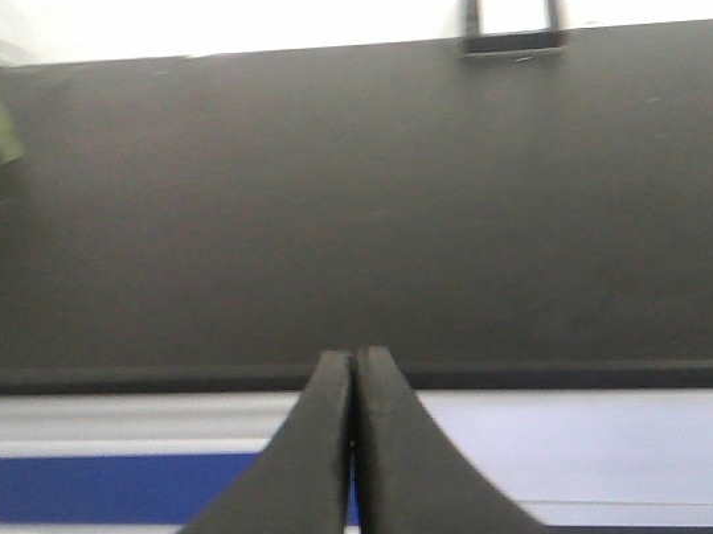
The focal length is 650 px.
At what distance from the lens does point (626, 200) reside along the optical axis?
573 millimetres

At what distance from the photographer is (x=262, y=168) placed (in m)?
0.691

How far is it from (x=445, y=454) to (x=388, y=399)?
0.050 ft

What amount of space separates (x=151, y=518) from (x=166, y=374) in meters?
0.183

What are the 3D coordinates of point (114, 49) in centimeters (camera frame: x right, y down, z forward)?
(-39.9, -35.9, 105.9)

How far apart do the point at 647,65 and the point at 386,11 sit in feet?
1.293

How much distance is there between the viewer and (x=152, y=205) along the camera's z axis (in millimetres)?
645

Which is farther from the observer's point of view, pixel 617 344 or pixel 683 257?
pixel 683 257

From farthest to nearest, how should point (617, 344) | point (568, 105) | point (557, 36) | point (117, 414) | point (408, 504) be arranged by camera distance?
point (557, 36) → point (568, 105) → point (117, 414) → point (617, 344) → point (408, 504)

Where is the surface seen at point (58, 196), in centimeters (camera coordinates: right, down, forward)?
(-31.2, -7.4, 68.2)

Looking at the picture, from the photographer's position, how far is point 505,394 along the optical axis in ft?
1.408

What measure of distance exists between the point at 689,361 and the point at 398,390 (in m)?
0.374

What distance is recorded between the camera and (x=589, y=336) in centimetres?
43.9

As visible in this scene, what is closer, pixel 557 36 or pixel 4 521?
pixel 4 521

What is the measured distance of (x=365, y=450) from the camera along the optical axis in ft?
0.313

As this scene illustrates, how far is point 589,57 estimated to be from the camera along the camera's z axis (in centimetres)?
87.9

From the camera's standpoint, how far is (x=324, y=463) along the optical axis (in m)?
0.081

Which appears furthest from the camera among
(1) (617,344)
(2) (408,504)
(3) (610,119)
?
(3) (610,119)

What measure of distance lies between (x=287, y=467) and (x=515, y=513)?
0.027m

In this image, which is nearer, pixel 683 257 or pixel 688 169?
pixel 683 257

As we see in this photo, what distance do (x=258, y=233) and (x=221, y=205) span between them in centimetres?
7.2

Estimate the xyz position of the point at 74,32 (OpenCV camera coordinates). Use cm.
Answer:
(-46.0, -38.4, 104.9)

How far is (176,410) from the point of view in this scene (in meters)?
0.474
